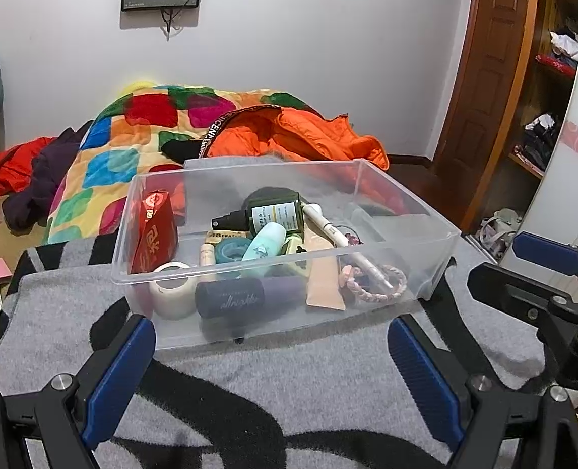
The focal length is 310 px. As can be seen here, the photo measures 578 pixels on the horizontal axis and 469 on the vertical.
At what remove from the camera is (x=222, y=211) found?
1.059 ft

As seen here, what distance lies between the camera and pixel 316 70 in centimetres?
172.3

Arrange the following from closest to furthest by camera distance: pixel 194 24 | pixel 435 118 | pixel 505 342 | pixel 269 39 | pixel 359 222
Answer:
pixel 505 342 < pixel 359 222 < pixel 194 24 < pixel 269 39 < pixel 435 118

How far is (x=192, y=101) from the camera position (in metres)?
0.813

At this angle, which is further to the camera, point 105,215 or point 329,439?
point 105,215

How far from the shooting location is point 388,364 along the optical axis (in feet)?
0.680

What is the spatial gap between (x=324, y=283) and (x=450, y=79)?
2552 mm

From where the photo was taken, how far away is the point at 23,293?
20.5 cm

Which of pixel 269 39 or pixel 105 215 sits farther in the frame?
pixel 269 39

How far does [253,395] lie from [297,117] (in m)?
0.517

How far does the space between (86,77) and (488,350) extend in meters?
1.885

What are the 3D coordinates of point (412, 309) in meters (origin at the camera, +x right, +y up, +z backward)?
(0.112, -0.067, -0.258)

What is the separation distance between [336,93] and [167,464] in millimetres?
2073

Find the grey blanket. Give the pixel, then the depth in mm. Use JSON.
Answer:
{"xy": [272, 386], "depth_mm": 186}

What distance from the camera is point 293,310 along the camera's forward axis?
0.212m

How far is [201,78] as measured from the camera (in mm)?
1525

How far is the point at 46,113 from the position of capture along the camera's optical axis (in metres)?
1.247

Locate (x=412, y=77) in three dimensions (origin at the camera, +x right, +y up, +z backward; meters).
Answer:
(0.926, 1.151, -1.948)
